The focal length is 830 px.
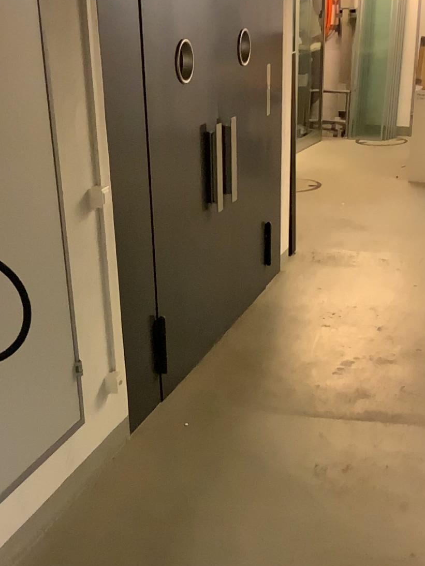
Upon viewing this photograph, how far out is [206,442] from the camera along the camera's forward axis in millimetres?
3643

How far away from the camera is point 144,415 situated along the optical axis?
3.84 meters

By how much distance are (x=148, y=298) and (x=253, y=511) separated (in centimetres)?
112

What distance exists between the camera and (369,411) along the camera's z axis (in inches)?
152

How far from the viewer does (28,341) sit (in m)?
2.75

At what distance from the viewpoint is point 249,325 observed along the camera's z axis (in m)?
4.87

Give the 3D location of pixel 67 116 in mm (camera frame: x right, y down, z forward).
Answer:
(-513, -586, 2949)

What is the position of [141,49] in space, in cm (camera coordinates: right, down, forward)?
(-30, -96, 350)

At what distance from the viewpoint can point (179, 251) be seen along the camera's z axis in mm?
4076

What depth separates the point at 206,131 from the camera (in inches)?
171

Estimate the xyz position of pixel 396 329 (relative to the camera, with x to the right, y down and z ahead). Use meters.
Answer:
(1.06, 0.27, 4.77)

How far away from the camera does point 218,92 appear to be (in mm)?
4513

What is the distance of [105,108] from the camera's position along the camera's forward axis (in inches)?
125
